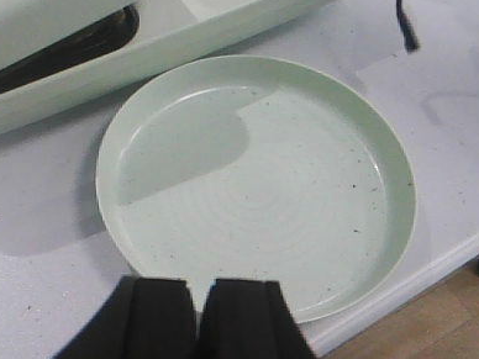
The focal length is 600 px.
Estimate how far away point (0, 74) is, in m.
0.325
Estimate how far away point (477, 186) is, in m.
0.379
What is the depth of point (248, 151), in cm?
37.7
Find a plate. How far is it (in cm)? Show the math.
Location: (251, 168)
Endpoints: (98, 165), (415, 207)
Size in the image = √((415 − 98)² + (207 − 165)²) = 320 px
True size ≈ 18.3 cm
Depth = focal length × true size ÷ size in the image = 600 × 18.3 ÷ 320 = 34.3 cm
